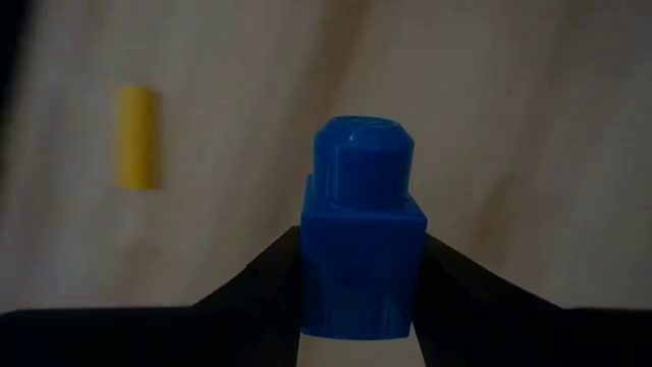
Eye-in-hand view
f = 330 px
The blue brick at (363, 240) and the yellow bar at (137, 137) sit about 224mm from each other.
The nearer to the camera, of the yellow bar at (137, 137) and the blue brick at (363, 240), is the blue brick.
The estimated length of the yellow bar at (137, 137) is 76mm.
